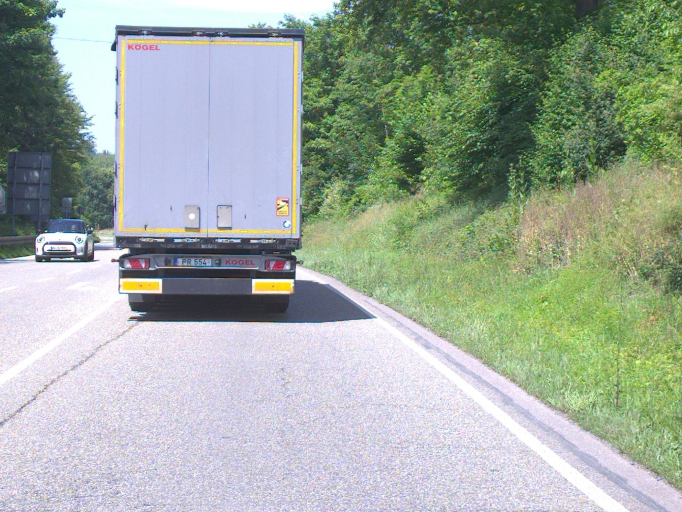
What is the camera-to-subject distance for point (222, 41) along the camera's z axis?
23508mm

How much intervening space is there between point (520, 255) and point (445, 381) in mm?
18005

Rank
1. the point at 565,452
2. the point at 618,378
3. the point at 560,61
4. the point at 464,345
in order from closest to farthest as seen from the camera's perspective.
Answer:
the point at 565,452 → the point at 618,378 → the point at 464,345 → the point at 560,61

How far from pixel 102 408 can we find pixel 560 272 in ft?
49.3

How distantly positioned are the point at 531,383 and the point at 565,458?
460 centimetres

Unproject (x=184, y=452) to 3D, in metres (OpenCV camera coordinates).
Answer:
(-0.99, 1.23, 11.33)

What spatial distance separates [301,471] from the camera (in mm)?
10574

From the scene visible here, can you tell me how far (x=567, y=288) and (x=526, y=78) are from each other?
22.0 m

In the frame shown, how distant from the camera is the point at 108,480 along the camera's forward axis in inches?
400

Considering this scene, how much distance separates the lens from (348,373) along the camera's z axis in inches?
674

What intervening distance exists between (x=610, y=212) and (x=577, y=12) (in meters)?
16.0

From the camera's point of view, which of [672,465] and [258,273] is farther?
[258,273]

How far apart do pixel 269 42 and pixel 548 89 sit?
944 inches

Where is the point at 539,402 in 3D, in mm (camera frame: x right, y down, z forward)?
(1637, 1196, 14876)

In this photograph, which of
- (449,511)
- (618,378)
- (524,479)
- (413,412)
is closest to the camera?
(449,511)

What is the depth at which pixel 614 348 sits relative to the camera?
18.3 meters

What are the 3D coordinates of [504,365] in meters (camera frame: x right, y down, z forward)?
(1.62, 1.08, 17.91)

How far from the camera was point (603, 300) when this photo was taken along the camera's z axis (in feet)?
74.7

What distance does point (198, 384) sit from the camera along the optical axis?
51.2 feet

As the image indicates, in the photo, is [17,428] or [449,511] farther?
[17,428]

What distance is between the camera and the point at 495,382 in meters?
16.5

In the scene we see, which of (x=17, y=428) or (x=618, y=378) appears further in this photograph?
(x=618, y=378)

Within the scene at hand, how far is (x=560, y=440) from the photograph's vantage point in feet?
40.4
